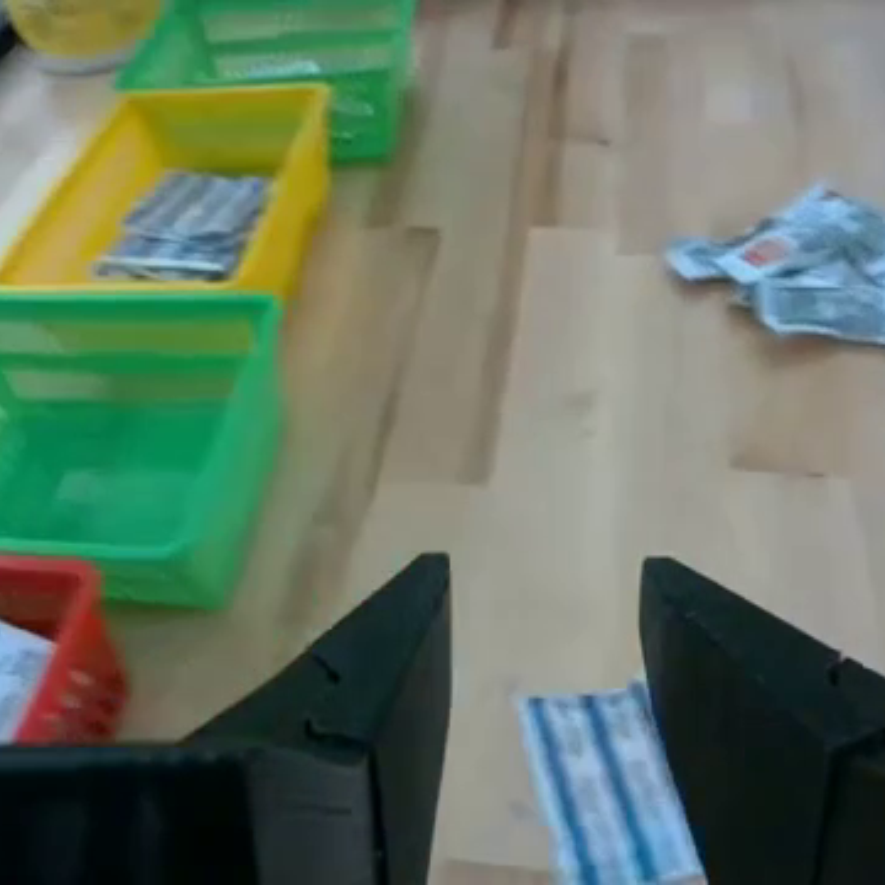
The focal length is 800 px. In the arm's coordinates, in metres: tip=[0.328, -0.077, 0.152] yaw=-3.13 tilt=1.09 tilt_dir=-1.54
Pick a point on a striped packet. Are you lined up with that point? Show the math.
Striped packet: at (593, 748)
Spot straight below the gripper: (541, 877)
Gap right in the image ≈ 0.017 m
Gap up in the image ≈ 0.034 m
Image right, in the arm's axes = (cos(yaw), sin(yaw)) = (cos(-3.13), sin(-3.13)) = (-1.000, -0.012)
Image up, in the arm's axes = (-sin(yaw), cos(yaw)) = (0.012, -1.000)
Move = gap right × image right + gap up × image up = 0.017 × (-1.000, -0.012) + 0.034 × (0.012, -1.000) = (-0.017, -0.034) m
Target = tip + move = (0.328, -0.077) + (-0.017, -0.034) = (0.311, -0.111) m
Length of the move = √((-0.017)² + (-0.034)²) = 0.038 m
Lined up (within 0.02 m)? 0.038 ≥ 0.02, so no
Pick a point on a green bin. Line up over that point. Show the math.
Green bin: at (57, 428)
Spot straight below the gripper: (541, 877)
Gap right in the image ≈ -0.197 m
Gap up in the image ≈ 0.176 m
Image right, in the arm's axes = (cos(yaw), sin(yaw)) = (cos(-3.13), sin(-3.13)) = (-1.000, -0.012)
Image up, in the arm's axes = (-sin(yaw), cos(yaw)) = (0.012, -1.000)
Move = gap right × image right + gap up × image up = -0.197 × (-1.000, -0.012) + 0.176 × (0.012, -1.000) = (0.199, -0.174) m
Target = tip + move = (0.328, -0.077) + (0.199, -0.174) = (0.527, -0.251) m
Length of the move = √(0.199² + (-0.174)²) = 0.264 m
Lined up already (within 0.02 m)? 0.264 ≥ 0.02, so no
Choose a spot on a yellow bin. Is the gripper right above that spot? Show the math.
Yellow bin: at (249, 131)
Spot straight below the gripper: (541, 877)
Gap right in the image ≈ -0.131 m
Gap up in the image ≈ 0.335 m
Image right, in the arm's axes = (cos(yaw), sin(yaw)) = (cos(-3.13), sin(-3.13)) = (-1.000, -0.012)
Image up, in the arm's axes = (-sin(yaw), cos(yaw)) = (0.012, -1.000)
Move = gap right × image right + gap up × image up = -0.131 × (-1.000, -0.012) + 0.335 × (0.012, -1.000) = (0.135, -0.333) m
Target = tip + move = (0.328, -0.077) + (0.135, -0.333) = (0.463, -0.410) m
Length of the move = √(0.135² + (-0.333)²) = 0.359 m
Lined up (within 0.02 m)? 0.359 ≥ 0.02, so no
